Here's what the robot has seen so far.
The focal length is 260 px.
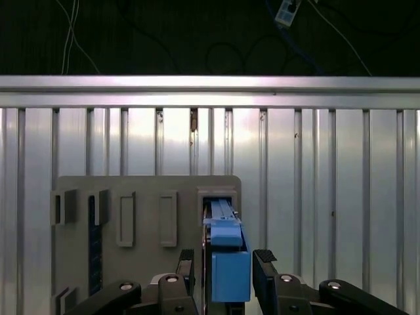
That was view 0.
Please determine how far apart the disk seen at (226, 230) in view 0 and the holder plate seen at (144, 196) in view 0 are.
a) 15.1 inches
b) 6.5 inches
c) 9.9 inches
b) 6.5 inches
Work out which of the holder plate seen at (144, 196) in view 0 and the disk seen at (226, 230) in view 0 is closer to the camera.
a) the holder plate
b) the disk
b) the disk
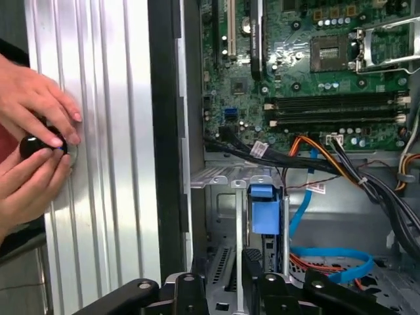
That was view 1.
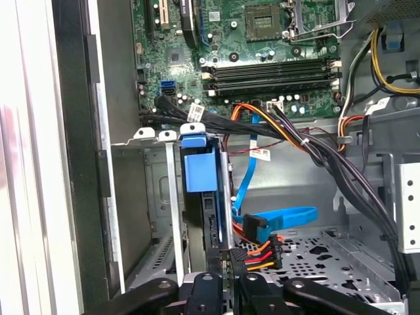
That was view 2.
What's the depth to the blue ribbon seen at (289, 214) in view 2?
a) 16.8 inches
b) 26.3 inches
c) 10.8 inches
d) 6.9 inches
d) 6.9 inches
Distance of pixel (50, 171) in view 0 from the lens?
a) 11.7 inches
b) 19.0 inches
a) 11.7 inches
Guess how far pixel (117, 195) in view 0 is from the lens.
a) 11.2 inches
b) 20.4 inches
a) 11.2 inches
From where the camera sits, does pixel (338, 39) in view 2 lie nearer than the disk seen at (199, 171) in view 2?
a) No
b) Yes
a) No
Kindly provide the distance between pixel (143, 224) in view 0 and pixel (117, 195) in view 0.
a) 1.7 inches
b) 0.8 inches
a) 1.7 inches
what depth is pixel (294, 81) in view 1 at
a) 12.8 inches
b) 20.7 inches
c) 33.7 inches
a) 12.8 inches
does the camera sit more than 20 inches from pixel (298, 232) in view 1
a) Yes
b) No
b) No
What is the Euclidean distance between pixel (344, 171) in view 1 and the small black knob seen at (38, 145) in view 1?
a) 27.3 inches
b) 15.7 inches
b) 15.7 inches
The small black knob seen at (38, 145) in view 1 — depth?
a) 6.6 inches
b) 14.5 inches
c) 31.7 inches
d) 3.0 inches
b) 14.5 inches
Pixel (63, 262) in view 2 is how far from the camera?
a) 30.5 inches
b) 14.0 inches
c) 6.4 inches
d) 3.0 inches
b) 14.0 inches
